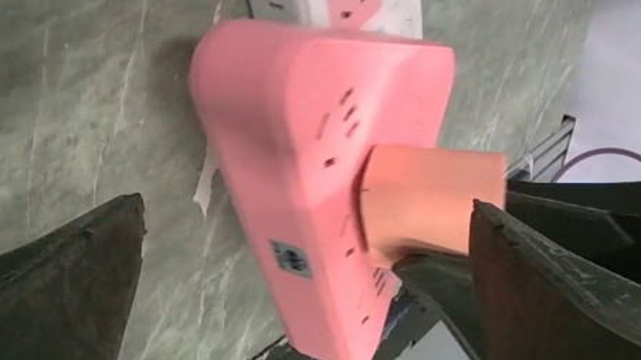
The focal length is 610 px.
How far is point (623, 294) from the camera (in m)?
0.09
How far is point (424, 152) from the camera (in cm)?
18.9
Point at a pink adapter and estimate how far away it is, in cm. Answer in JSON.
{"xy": [312, 149], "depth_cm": 16.3}
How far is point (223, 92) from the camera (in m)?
0.15
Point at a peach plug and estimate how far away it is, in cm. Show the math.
Location: (433, 199)
Edges: (432, 148), (432, 248)
Apparent size = 248 - 148 = 100 px
Real size ≈ 3.0 cm
Distance from the camera = focal length · real size / apparent size = 610 · 3.0 / 100 = 18.3 cm
